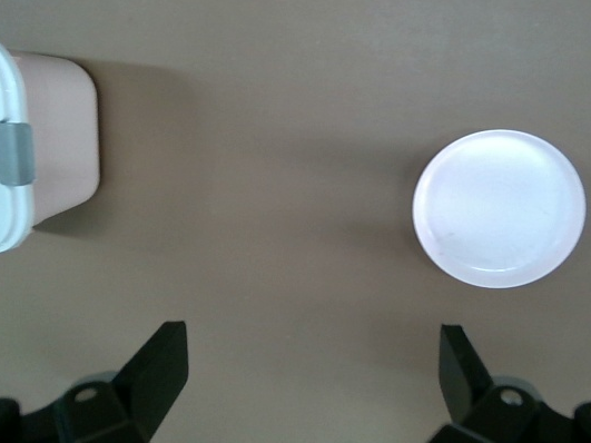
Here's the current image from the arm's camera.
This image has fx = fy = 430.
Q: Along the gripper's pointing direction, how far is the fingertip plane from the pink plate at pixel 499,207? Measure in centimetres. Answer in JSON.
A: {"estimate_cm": 32.9}
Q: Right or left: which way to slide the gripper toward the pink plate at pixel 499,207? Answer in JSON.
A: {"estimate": "right"}
